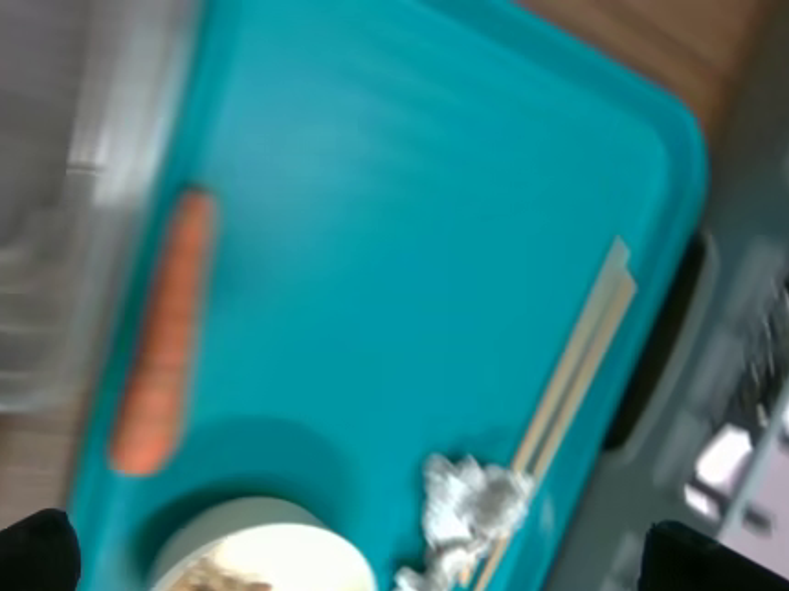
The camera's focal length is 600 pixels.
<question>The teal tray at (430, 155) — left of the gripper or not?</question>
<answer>No.</answer>
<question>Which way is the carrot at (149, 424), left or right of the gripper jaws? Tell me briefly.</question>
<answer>Left, no doubt.</answer>
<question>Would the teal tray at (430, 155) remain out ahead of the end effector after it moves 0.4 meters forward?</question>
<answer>No.</answer>
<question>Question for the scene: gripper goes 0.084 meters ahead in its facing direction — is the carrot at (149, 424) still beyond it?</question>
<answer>Yes.</answer>
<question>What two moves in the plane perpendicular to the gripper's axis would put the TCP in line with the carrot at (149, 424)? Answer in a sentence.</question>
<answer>It's 0.090 meters left and 0.075 meters down.</answer>
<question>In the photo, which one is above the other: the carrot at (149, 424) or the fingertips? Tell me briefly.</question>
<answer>In the photo, the carrot at (149, 424) is above the fingertips.</answer>
